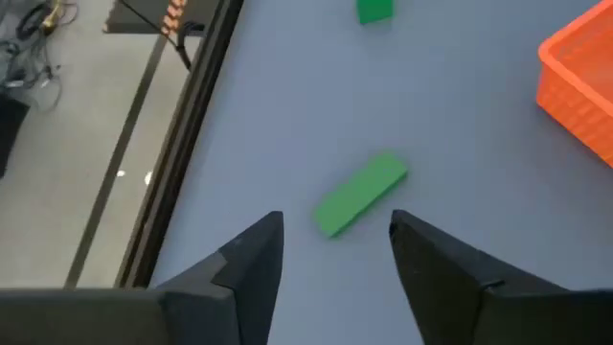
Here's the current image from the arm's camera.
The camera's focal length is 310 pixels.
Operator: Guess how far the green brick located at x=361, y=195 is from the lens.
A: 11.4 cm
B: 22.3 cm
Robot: B
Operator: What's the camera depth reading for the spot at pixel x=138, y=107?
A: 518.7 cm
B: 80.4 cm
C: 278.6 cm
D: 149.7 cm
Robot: D
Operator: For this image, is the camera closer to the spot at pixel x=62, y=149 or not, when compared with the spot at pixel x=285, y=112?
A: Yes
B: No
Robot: B
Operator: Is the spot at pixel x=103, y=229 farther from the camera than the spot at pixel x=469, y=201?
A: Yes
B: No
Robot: A
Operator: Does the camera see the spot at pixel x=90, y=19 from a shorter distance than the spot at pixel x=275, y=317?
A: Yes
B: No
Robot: B
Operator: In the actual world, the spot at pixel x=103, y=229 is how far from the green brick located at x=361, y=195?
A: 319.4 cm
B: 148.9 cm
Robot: B
